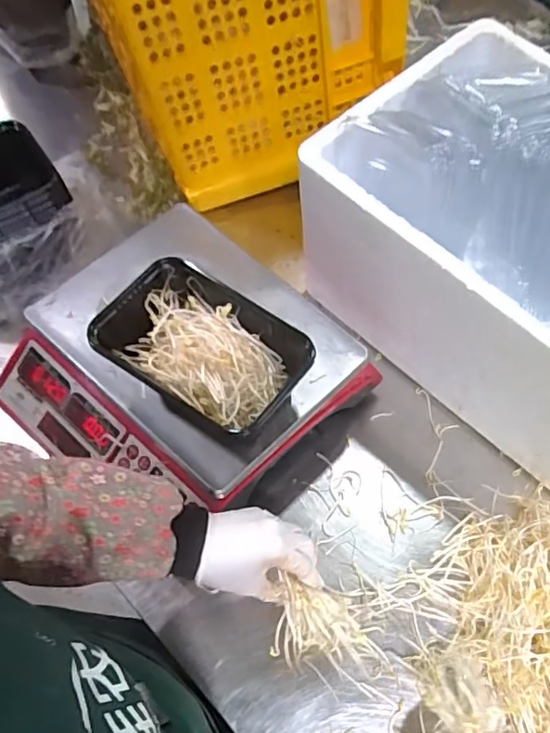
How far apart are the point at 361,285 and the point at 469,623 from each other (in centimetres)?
39.5

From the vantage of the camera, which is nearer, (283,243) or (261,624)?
(261,624)

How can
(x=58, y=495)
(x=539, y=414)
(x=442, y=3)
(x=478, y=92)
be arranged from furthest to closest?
(x=442, y=3), (x=478, y=92), (x=539, y=414), (x=58, y=495)

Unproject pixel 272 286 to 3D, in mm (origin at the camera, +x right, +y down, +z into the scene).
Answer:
(5, -73, 629)

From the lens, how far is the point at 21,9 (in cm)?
96.8

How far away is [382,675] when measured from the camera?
0.480 meters

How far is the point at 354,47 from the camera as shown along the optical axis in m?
0.744

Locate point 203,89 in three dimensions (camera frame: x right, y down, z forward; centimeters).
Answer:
(-6.7, -29.4, 73.7)

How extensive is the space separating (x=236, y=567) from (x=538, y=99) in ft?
1.918

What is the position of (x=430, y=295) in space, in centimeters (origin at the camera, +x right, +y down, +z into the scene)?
(15.9, -6.1, 54.6)

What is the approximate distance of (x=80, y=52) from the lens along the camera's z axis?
3.314 feet

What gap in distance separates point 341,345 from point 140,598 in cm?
34.1

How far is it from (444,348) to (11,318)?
54.4cm

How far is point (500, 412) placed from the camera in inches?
21.89

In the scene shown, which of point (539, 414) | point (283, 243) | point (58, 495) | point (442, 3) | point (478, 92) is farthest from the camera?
point (442, 3)

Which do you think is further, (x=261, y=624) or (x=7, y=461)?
(x=261, y=624)

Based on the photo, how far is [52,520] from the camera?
1.311 feet

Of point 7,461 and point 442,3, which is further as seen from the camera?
point 442,3

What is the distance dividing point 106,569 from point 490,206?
56.0 centimetres

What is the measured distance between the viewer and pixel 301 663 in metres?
0.497

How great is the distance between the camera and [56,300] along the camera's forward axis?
642mm

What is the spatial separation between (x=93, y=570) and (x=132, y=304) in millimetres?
257

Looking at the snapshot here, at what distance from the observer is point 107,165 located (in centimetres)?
90.3
